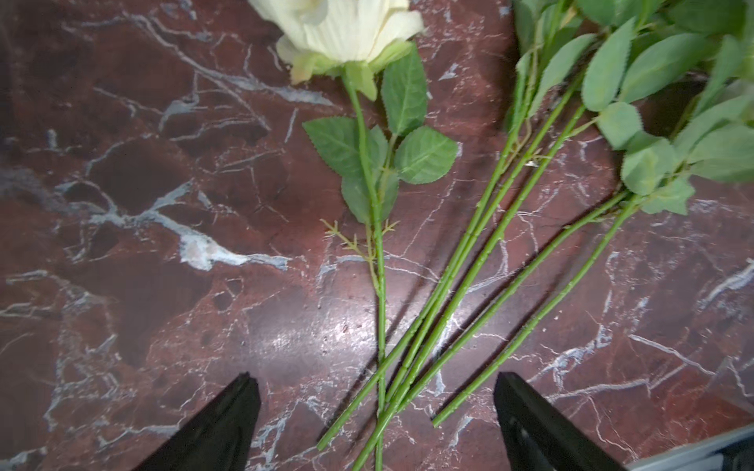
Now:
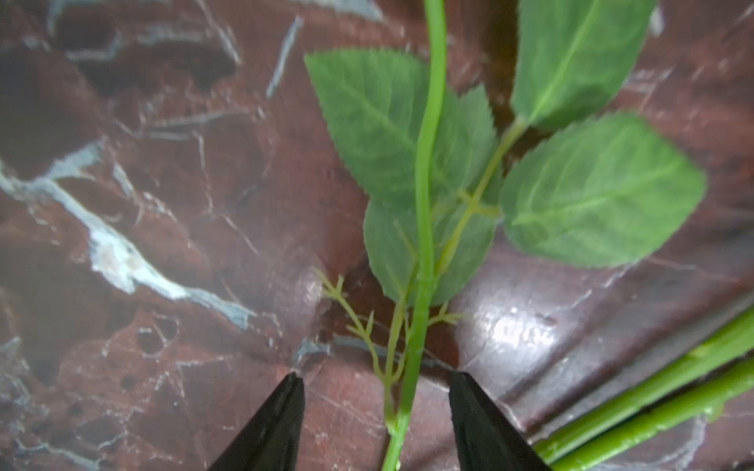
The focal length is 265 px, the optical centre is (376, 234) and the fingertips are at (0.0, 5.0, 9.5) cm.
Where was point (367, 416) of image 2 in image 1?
[364, 300]
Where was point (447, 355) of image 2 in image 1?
[394, 250]
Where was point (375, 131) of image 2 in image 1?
[339, 149]
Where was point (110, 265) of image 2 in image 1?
[194, 255]
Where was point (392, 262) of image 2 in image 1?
[358, 205]
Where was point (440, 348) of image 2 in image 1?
[390, 247]
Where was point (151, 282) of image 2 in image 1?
[223, 258]
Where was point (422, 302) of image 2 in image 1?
[377, 219]
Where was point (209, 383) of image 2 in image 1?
[265, 316]
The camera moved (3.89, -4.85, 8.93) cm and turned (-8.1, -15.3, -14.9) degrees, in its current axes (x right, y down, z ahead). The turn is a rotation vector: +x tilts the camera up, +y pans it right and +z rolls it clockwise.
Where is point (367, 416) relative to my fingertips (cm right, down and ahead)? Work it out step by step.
Match in image 1: (364, 300)
Lens distortion: small
With the camera's turn undone = (364, 300) rotated by (8.1, 15.3, 14.9) degrees = (423, 266)
Parallax in y = 266 - 416 = -150 px
Pixels from centre = 266 - 234 = 32 px
Depth = (focal length * move down - pixels from centre * move ahead) / parallax = (265 * (-4.85) - 32 * 8.93) / (-150) = (-1285.25 - 285.76) / (-150) = -1571.01 / (-150) = 10.5 cm
Right of the camera ~ -0.4 cm
Down from the camera ~ 6.8 cm
From the fingertips = (right, down, depth) - fingertips = (-0.4, 6.8, 10.5) - (0.0, 5.0, 9.5) = (-0.4, 1.8, 1.0) cm
If I closed now, would that point be between the fingertips? no
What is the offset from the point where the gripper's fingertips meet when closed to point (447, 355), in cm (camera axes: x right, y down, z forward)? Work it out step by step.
Match in image 1: (394, 250)
Lens distortion: small
With the camera's turn undone = (394, 250) rotated by (8.1, 15.3, 14.9) degrees = (467, 226)
Parallax in y = 226 - 355 = -129 px
Pixels from centre = 226 - 234 = -8 px
Depth = (focal length * move down - pixels from centre * move ahead) / parallax = (265 * (-4.85) - (-8) * 8.93) / (-129) = (-1285.25 - (-71.44)) / (-129) = -1213.81 / (-129) = 9.4 cm
Right of the camera ~ 2.5 cm
Down from the camera ~ 4.1 cm
From the fingertips = (right, down, depth) - fingertips = (2.5, 4.1, 9.4) - (0.0, 5.0, 9.5) = (2.5, -0.9, -0.1) cm
If I closed now, would that point be between the fingertips? maybe
